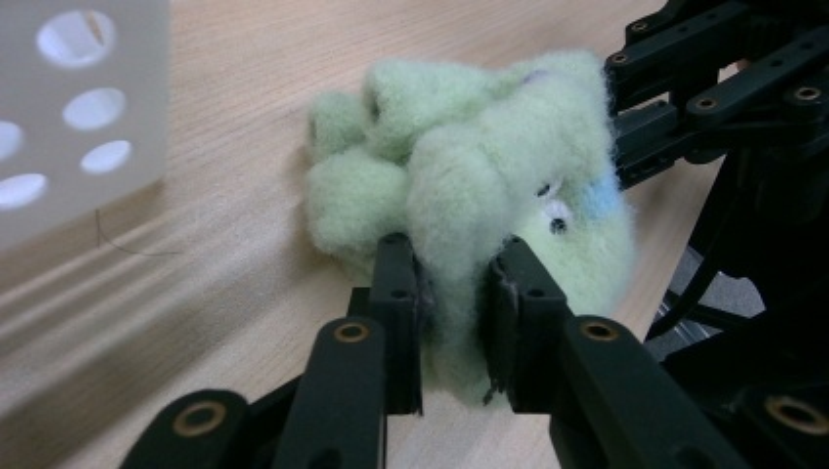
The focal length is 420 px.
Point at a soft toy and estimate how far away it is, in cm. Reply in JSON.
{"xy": [462, 157], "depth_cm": 8.0}
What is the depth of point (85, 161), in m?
0.08
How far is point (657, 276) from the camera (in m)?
0.18
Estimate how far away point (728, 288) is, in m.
1.25
